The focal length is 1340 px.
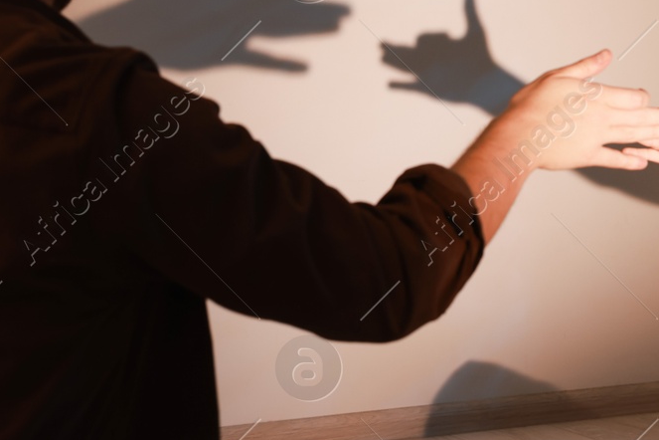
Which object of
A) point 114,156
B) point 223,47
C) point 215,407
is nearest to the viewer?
point 114,156

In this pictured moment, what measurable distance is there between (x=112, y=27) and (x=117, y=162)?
6.26 feet

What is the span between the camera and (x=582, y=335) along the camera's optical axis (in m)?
3.05

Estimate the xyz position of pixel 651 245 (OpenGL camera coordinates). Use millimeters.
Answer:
(755, -61, -3082)

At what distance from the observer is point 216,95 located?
2.73 metres

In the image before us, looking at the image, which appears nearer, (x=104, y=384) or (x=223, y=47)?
(x=104, y=384)

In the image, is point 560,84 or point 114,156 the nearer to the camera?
point 114,156

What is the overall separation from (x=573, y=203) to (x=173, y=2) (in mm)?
997

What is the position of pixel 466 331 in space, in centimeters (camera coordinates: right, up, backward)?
(30, -25, -295)

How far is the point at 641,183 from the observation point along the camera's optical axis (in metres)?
3.08

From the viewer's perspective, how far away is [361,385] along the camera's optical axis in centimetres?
289

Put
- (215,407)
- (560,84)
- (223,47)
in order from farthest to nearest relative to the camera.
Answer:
(223,47)
(560,84)
(215,407)

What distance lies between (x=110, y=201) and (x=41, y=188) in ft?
0.13

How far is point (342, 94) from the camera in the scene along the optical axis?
9.27 feet

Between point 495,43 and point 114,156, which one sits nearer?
point 114,156

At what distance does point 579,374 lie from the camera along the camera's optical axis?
305cm

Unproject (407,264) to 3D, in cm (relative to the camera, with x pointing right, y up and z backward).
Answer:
(5, -3, -89)

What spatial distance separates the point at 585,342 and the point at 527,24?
744mm

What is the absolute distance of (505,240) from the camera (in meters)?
2.95

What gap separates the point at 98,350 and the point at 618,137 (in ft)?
2.55

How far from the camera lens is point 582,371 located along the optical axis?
3.05 meters

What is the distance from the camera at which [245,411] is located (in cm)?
281

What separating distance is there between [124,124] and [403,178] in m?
0.25
